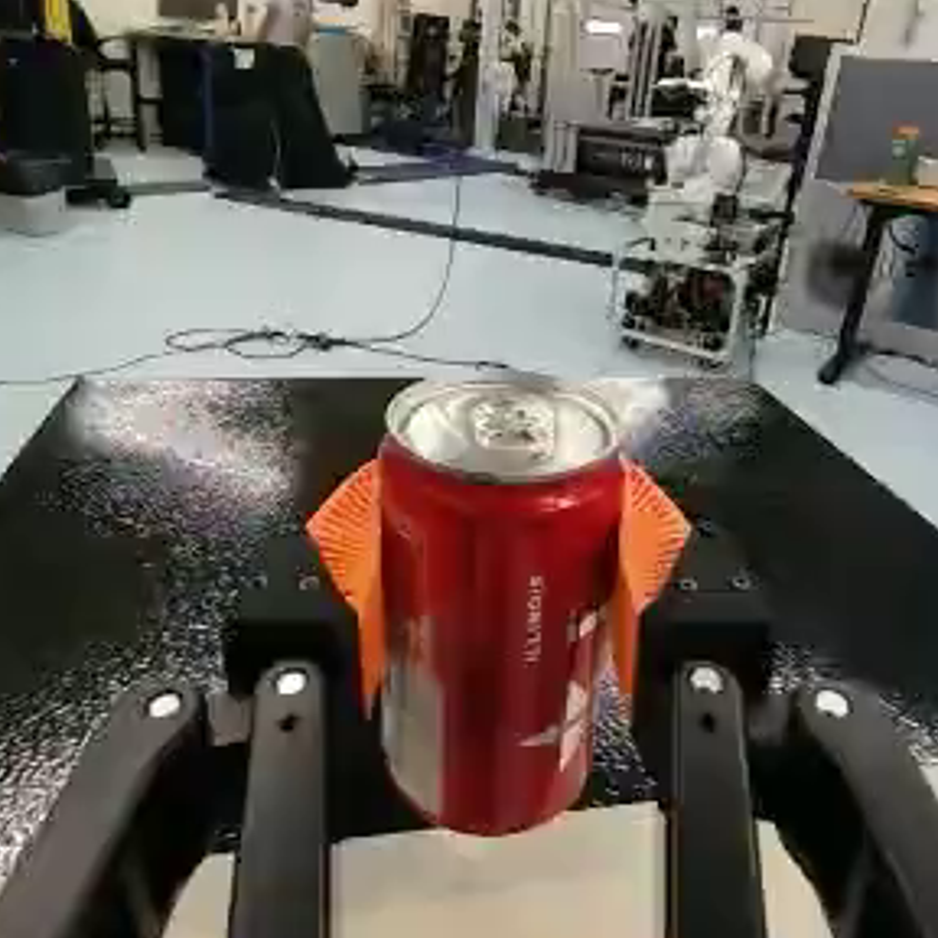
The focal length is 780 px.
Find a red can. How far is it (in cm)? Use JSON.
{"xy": [480, 639], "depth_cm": 17.0}
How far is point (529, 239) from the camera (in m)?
4.79
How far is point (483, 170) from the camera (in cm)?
732.5
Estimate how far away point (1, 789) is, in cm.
23.8
